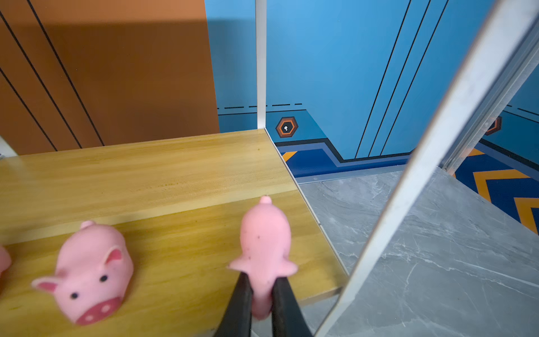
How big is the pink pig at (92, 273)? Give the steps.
Real size ≈ 4.1 cm
Endpoints: (62, 246), (122, 300)
Size in pixels = √((122 − 62)² + (300 − 246)²) = 81 px
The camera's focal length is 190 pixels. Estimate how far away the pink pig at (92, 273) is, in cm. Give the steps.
Distance = focal length × real size ÷ size in pixels = 190 × 4.1 ÷ 81 = 9.6 cm
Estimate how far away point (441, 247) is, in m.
0.31
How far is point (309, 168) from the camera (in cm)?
46.4
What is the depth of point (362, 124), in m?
0.42
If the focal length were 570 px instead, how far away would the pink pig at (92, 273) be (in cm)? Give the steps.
Distance = focal length × real size ÷ size in pixels = 570 × 4.1 ÷ 81 = 28.9 cm
